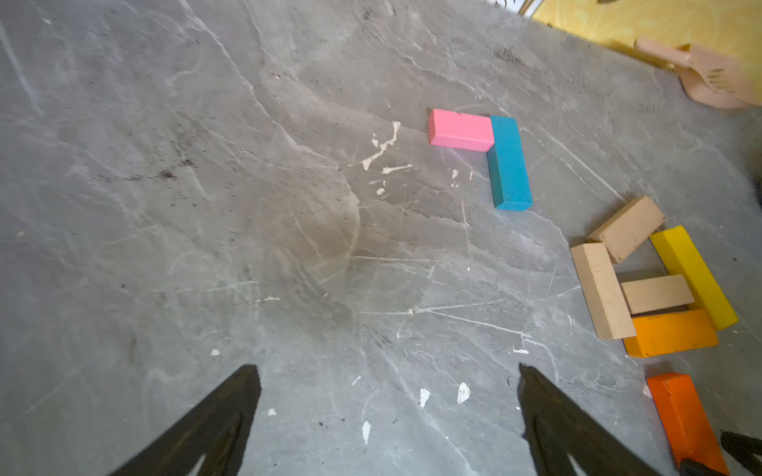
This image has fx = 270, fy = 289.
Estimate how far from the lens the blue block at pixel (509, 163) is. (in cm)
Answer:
24.8 centimetres, roughly.
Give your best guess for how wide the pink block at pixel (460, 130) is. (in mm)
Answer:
I'd say 32 millimetres.
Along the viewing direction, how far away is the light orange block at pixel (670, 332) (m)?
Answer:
0.226 metres.
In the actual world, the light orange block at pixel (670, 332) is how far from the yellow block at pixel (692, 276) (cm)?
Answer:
Close to 6.6 centimetres.
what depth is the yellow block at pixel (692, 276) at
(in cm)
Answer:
The camera is 25.0 centimetres from the yellow block at pixel (692, 276).
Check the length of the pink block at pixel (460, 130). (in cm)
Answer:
I make the pink block at pixel (460, 130) about 6.4 centimetres.
